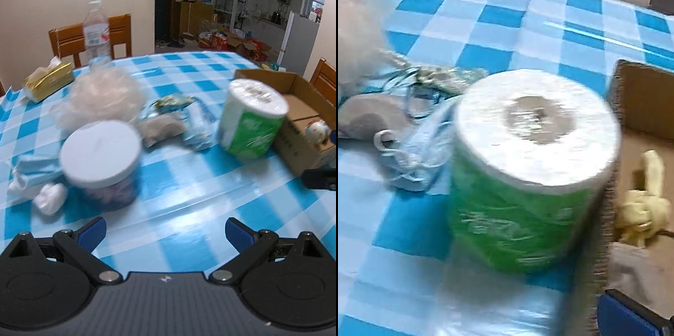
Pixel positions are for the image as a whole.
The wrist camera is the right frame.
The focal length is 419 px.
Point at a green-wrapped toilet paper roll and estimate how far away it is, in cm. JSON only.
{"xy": [530, 174], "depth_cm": 21.4}
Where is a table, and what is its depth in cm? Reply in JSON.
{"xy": [536, 34], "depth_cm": 49.5}
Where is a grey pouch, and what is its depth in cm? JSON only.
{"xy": [362, 124], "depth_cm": 33.7}
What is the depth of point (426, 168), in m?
0.314
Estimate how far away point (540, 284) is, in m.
0.283
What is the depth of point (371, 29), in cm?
34.8
